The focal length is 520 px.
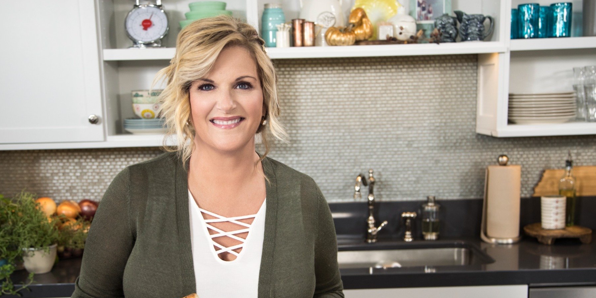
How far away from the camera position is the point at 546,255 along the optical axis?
2161 mm

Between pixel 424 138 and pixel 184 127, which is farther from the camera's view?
pixel 424 138

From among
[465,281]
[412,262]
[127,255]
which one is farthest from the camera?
[412,262]

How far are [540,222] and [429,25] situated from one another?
1126 mm

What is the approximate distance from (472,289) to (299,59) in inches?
50.0

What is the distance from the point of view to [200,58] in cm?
116

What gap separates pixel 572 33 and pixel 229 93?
198 cm

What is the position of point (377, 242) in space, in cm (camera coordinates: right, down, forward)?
(38, 45, 248)

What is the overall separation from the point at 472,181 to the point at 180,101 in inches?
71.2

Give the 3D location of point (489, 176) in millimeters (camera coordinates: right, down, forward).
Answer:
(885, 129, 2391)

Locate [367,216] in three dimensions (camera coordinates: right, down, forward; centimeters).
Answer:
(34, 33, 257)

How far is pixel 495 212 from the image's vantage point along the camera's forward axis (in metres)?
2.37

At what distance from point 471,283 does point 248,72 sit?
1.31 m

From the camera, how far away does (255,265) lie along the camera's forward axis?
1.22m

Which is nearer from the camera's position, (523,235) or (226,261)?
(226,261)

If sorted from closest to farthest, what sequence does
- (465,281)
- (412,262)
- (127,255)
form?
(127,255) < (465,281) < (412,262)

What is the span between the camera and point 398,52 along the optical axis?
7.16 ft

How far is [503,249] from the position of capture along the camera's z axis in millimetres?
2283

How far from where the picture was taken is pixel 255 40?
1.25m

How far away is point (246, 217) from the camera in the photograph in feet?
4.20

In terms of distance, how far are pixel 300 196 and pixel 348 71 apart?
129 cm

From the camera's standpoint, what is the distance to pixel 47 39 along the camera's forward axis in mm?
2129

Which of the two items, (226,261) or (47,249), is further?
(47,249)
